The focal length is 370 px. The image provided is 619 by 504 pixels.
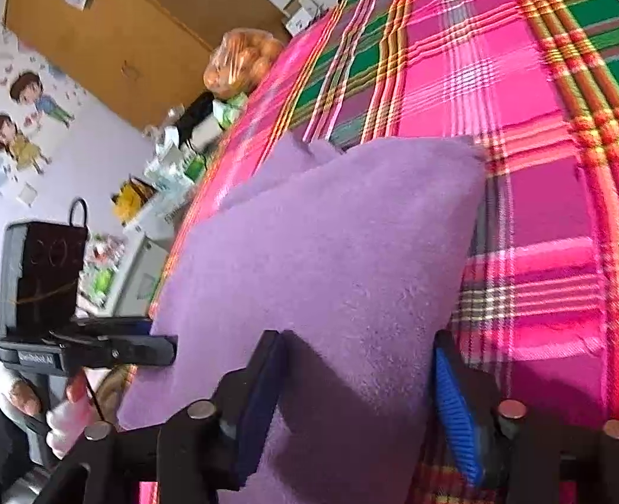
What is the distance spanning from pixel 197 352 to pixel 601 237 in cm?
18.0

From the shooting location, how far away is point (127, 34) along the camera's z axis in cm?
120.2

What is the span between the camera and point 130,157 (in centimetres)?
177.5

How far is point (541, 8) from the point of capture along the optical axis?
16.1 centimetres

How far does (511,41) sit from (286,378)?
0.219m

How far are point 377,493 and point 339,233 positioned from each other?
97 millimetres

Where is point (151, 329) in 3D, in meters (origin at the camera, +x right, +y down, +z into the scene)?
(-0.119, 0.057, 0.250)

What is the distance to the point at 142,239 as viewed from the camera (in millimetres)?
1327

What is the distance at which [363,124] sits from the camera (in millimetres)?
238

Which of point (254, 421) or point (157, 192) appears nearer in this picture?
point (254, 421)

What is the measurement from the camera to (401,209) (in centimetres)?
13.6

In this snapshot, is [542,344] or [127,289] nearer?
[542,344]

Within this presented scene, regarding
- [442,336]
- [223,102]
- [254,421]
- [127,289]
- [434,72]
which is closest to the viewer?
[254,421]

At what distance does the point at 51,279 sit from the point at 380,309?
0.835 feet

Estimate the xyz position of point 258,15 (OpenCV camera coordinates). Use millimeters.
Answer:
(-273, -1096, 1431)

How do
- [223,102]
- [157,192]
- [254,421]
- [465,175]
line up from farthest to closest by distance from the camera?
1. [157,192]
2. [223,102]
3. [465,175]
4. [254,421]

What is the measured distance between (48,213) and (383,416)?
190.5cm

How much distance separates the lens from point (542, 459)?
0.053 m

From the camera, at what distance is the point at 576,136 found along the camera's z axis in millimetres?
112

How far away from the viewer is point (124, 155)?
5.741ft

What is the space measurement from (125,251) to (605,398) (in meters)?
1.620

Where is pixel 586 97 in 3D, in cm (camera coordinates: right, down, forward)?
(11.9, -6.9, 11.4)
